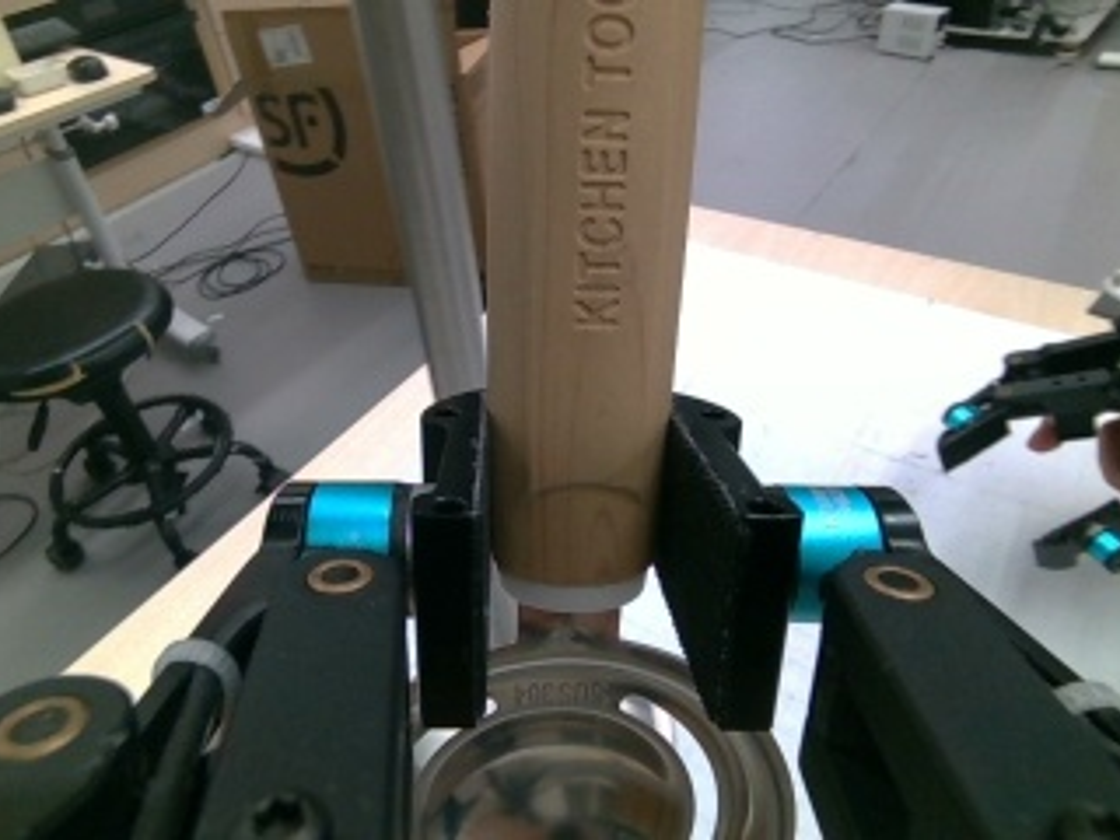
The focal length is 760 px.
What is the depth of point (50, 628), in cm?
127.1
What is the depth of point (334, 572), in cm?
7.1
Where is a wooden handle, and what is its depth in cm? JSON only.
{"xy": [586, 264], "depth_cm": 8.8}
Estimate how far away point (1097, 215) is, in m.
1.817
